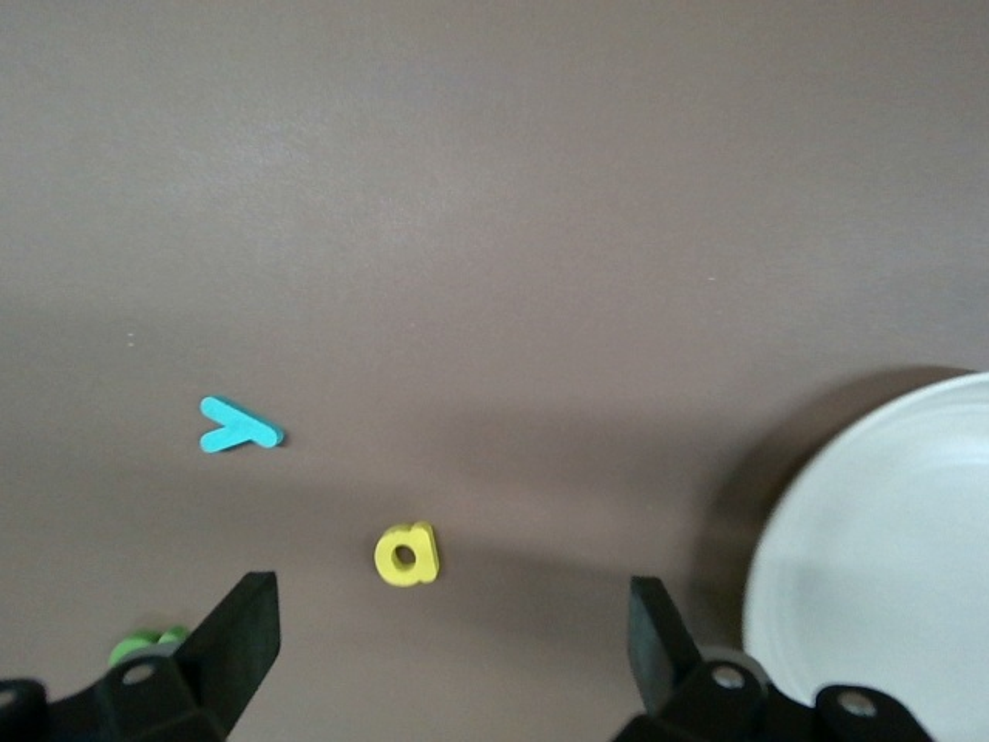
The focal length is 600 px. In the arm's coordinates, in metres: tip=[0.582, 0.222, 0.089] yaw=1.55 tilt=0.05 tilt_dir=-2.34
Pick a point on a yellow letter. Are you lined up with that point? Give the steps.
Yellow letter: at (399, 572)
Spot straight below the gripper: (479, 496)
Offset right in the image ≈ -0.033 m
Offset up in the image ≈ -0.032 m
Image right, in the arm's axes = (cos(yaw), sin(yaw)) = (cos(1.55), sin(1.55)) = (0.021, 1.000)
Image up, in the arm's axes = (-sin(yaw), cos(yaw)) = (-1.000, 0.021)
Move = offset right * image right + offset up * image up = -0.033 * (0.021, 1.000) + (-0.032) * (-1.000, 0.021) = (0.031, -0.034) m
Target = tip + move = (0.582, 0.222) + (0.031, -0.034) = (0.613, 0.188) m
Distance to move = sqrt(0.031^2 + (-0.034)^2) = 0.046 m
Lined up (within 0.02 m)? 0.046 >= 0.02, so no
